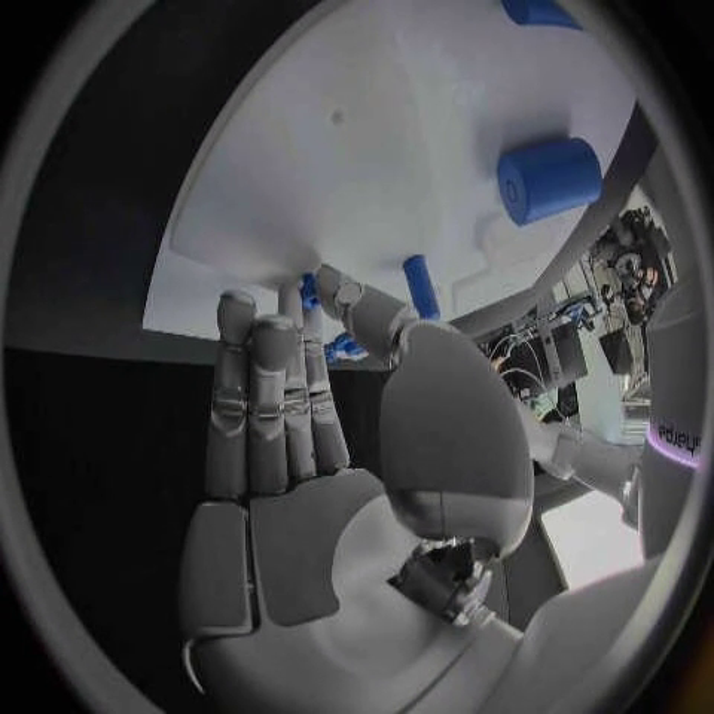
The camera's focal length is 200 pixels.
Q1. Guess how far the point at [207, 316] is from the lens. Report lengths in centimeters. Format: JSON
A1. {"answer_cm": 14.7}

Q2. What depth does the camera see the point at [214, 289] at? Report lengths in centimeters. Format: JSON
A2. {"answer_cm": 12.1}

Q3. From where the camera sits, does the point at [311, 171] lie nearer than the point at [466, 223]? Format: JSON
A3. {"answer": true}

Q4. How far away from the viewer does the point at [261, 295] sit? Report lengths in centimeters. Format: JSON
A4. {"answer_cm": 14.7}

